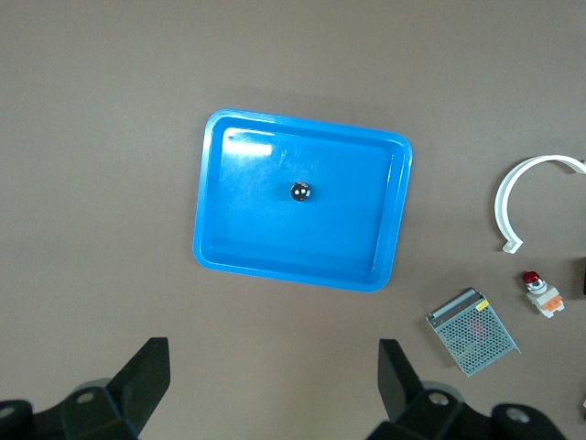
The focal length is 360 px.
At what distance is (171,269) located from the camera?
2.060 ft

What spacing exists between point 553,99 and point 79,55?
2.565 feet

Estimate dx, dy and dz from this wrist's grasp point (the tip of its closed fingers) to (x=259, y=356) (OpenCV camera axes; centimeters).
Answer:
(-5.6, 18.0, 48.7)

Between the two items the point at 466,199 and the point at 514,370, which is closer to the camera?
the point at 466,199

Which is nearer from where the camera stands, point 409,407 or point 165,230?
point 409,407

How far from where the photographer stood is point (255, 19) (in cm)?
56.6

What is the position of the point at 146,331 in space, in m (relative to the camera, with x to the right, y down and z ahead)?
(-0.272, 0.196, 0.646)

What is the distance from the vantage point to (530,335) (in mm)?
640

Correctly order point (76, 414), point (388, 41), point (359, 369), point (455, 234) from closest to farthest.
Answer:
point (76, 414) → point (388, 41) → point (455, 234) → point (359, 369)

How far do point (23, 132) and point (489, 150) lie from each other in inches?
30.94

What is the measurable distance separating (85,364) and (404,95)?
2.442 feet

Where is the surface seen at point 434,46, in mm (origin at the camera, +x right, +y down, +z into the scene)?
(224, -287, 568)

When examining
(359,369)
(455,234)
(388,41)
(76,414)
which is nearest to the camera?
(76,414)

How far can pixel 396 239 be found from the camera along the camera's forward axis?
1.920 feet

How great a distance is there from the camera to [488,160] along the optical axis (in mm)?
593

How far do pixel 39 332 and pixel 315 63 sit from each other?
2.248ft

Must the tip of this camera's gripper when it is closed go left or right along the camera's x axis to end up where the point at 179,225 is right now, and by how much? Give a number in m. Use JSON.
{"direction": "left", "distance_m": 0.191}

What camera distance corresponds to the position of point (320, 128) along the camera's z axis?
0.562m

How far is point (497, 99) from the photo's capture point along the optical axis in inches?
22.80

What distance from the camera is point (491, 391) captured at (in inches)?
25.86

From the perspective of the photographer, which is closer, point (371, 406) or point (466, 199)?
point (466, 199)

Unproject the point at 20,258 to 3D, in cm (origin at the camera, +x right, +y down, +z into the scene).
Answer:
(-49.1, 6.1, 62.7)

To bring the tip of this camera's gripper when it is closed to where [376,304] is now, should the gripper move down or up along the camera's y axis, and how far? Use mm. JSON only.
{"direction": "down", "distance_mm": 82}

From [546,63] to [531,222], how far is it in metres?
0.259

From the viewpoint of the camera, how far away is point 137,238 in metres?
0.620

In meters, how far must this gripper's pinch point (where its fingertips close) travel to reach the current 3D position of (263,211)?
0.455

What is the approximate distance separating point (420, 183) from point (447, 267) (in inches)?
6.12
